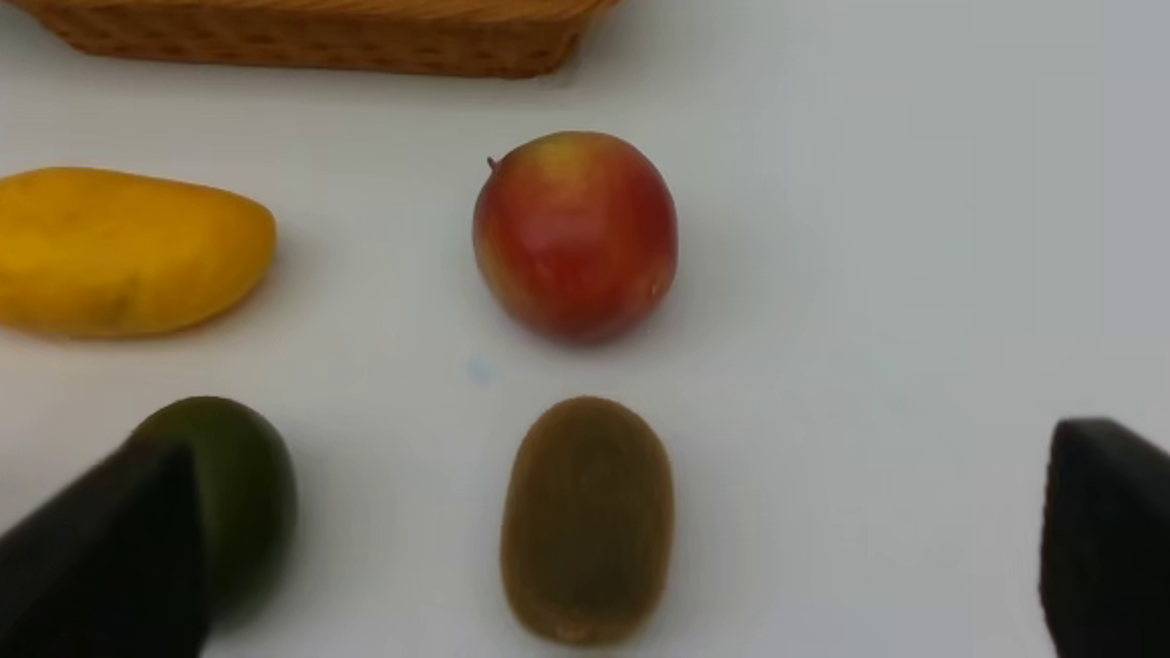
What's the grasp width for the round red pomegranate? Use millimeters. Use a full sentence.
Side to side, the width of the round red pomegranate is about 73 millimetres.
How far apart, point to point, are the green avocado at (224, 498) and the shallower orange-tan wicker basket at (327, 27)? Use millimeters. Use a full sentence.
The vector from the green avocado to the shallower orange-tan wicker basket has a length of 225 millimetres.
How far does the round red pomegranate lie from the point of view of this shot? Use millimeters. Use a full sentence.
From where the picture was taken, the round red pomegranate is about 413 millimetres away.
